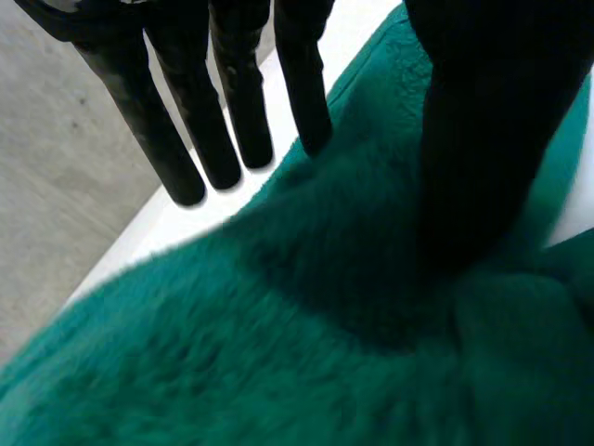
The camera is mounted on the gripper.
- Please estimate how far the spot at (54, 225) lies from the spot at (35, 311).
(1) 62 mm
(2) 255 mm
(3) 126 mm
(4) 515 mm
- 3
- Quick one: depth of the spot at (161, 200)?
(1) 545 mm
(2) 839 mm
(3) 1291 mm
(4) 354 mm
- 1
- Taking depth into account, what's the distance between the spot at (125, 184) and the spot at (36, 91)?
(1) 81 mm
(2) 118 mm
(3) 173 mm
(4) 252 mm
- 3
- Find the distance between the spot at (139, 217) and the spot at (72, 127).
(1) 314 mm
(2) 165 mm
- 2
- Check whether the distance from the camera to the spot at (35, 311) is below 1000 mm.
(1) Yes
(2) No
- 1
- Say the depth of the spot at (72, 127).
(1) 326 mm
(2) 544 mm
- 2
